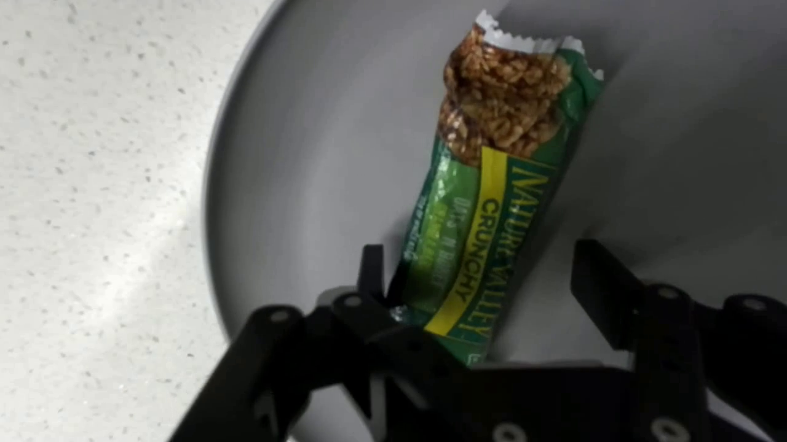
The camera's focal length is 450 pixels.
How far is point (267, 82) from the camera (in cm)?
15.4
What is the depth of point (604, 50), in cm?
15.0
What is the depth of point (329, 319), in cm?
11.6
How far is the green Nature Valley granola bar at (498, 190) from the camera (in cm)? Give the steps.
Actual size ≈ 3.9 cm
Edge pixels: (431, 162), (543, 210)
Size in pixels = sqrt((543 - 431)^2 + (210 - 162)^2) = 122 px
Distance from the camera = focal length * actual size / size in pixels = 450 * 3.9 / 122 = 14.4 cm
